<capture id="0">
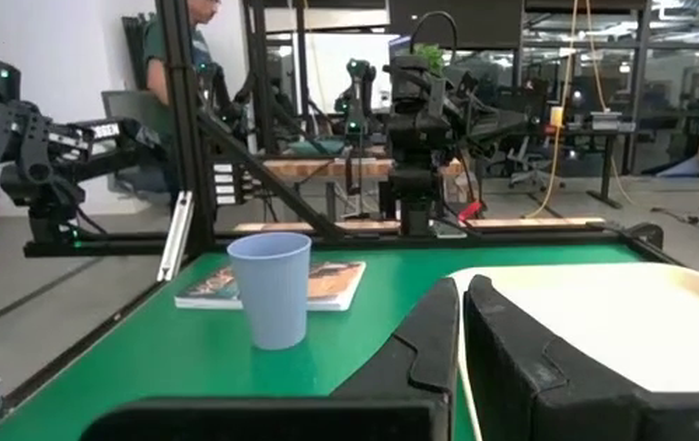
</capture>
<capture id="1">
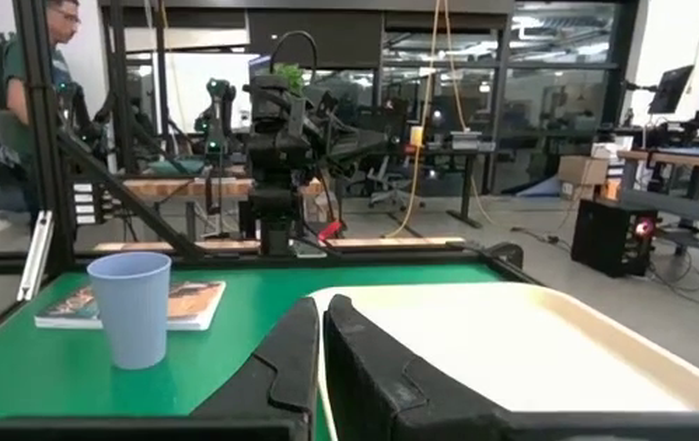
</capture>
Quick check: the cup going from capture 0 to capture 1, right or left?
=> left
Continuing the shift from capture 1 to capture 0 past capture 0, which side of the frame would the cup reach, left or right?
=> right
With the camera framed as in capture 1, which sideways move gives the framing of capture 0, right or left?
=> left
